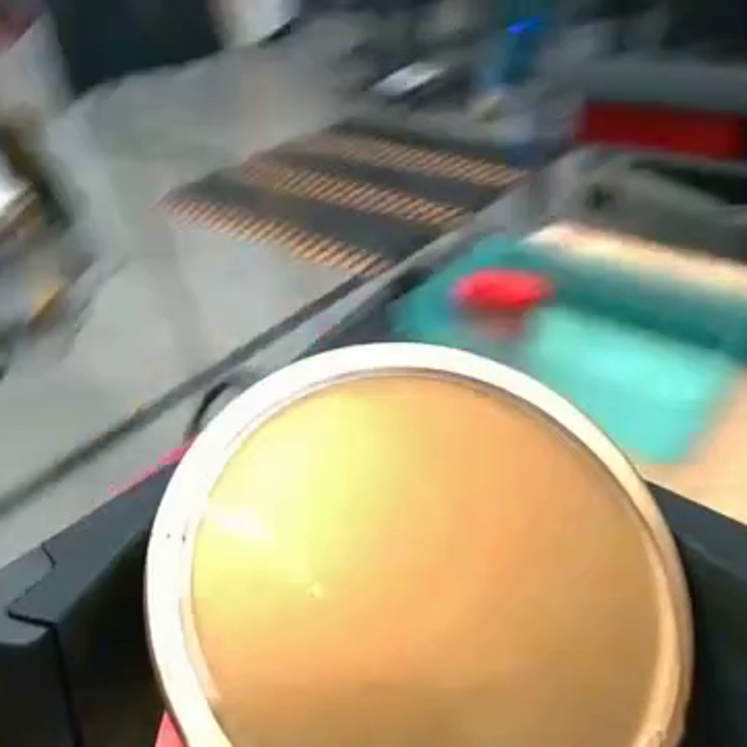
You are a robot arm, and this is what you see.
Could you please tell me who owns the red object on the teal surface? I can't tell from the photo.
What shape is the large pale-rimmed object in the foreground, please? Round.
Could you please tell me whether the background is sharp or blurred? It is blurred.
